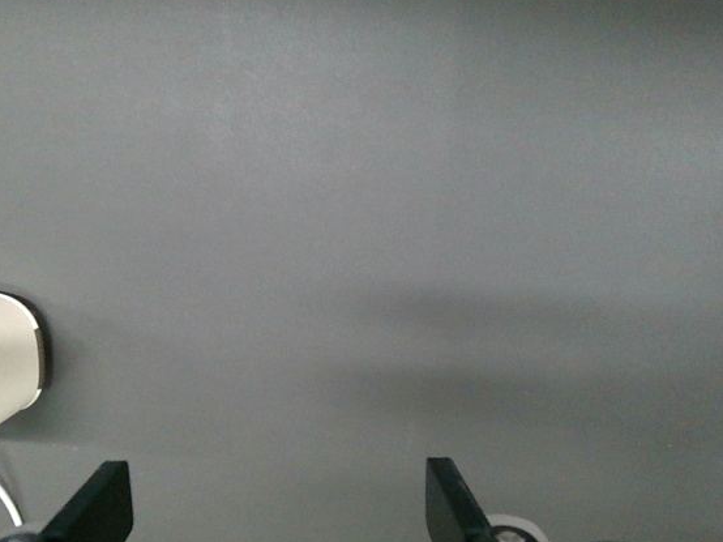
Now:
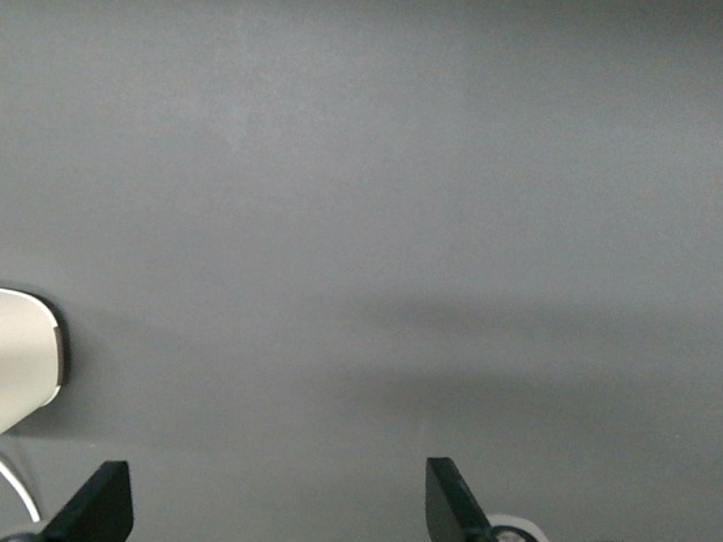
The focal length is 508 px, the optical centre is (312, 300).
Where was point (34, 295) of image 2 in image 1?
[14, 296]
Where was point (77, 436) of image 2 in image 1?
[60, 439]
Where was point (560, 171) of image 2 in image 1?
[553, 174]
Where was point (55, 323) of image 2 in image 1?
[36, 324]
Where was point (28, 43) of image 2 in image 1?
[7, 37]
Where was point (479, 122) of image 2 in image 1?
[470, 123]
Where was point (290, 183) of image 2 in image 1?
[276, 184]
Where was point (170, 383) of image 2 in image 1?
[154, 386]
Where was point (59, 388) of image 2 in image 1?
[40, 391]
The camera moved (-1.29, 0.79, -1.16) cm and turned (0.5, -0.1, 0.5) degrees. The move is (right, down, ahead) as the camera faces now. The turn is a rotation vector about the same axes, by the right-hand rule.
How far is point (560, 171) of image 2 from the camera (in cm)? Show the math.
In image 1: (553, 174)
Lens distortion: small
With the camera's turn undone = (553, 174) rotated by (-0.5, 0.1, -0.5) degrees = (552, 176)
Shift in x = 552 - 560 = -8 px, too small to triangulate
Depth: about 47.4 cm
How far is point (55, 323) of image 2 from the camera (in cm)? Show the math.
In image 1: (36, 324)
Lens distortion: small
With the camera's turn undone = (36, 324) rotated by (-0.5, 0.1, -0.5) degrees = (37, 331)
Shift in x = 37 - 55 = -18 px
Pixels from centre = 37 - 312 = -275 px
Depth = (focal length * move right - pixels from centre * move ahead) / shift = (508 * (-1.29) - (-275) * (-1.16)) / (-18) = (-655.32 - 319) / (-18) = -974.32 / (-18) = 54.1 cm
